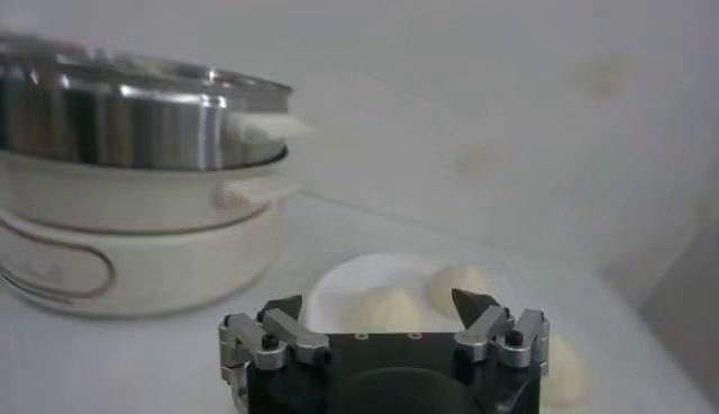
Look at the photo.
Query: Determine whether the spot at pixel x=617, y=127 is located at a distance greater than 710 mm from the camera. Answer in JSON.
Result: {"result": false}
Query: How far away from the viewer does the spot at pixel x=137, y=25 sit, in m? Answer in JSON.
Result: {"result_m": 0.758}
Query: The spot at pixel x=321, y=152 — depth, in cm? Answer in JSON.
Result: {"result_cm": 70.1}
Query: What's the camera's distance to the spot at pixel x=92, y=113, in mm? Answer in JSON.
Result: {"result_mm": 254}
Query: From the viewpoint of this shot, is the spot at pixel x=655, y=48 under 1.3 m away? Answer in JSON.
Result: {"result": true}
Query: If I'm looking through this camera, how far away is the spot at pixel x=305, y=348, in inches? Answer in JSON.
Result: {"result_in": 5.7}
